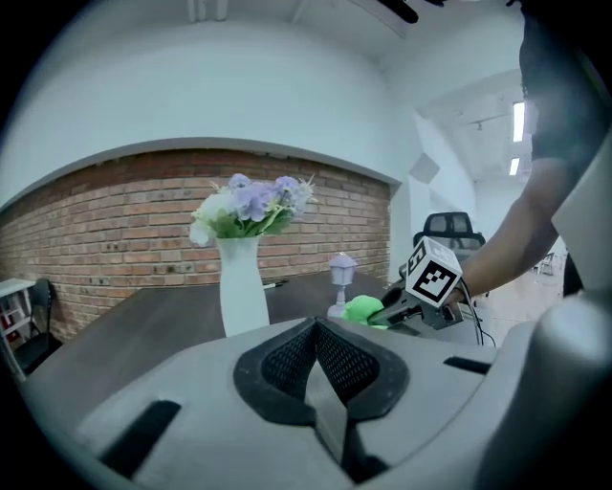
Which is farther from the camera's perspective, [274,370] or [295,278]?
[295,278]

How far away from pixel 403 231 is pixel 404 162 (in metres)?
0.564

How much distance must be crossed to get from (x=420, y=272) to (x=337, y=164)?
819 millimetres

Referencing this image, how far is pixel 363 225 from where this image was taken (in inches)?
40.04

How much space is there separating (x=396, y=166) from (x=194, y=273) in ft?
4.936

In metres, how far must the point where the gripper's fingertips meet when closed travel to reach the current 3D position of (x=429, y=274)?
0.169

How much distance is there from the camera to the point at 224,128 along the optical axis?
0.480m

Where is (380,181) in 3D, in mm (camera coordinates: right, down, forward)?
(572, -529, 1075)

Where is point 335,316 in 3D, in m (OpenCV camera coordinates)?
(0.067, 0.197, 0.374)

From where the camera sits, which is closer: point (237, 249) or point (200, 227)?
point (200, 227)

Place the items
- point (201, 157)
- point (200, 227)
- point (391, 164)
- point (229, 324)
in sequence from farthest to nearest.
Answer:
1. point (391, 164)
2. point (201, 157)
3. point (229, 324)
4. point (200, 227)

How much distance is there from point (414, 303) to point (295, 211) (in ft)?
0.799

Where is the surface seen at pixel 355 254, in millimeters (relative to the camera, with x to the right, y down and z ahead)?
(312, 63, 993)

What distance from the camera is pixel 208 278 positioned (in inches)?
24.26

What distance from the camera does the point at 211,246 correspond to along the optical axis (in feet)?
2.030

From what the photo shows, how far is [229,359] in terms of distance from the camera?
0.056 metres

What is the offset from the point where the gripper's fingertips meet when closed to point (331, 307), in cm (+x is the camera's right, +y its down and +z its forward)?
(5.3, 13.2, 29.7)

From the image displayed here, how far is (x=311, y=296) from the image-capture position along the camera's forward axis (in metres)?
0.543

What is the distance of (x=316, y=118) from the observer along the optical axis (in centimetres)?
65.8

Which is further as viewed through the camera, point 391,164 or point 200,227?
point 391,164

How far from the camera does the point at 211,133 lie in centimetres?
46.1

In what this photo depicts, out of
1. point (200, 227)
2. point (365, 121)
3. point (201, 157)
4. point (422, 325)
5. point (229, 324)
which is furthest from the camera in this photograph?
point (365, 121)

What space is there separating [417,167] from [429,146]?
0.248 metres

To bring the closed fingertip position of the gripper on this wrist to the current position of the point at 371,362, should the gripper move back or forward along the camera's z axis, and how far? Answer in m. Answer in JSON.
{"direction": "back", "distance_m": 0.054}

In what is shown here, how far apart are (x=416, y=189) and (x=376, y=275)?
799 mm

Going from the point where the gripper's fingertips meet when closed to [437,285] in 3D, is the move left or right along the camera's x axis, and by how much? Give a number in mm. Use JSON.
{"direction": "right", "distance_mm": 172}

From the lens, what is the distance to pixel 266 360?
0.058 meters
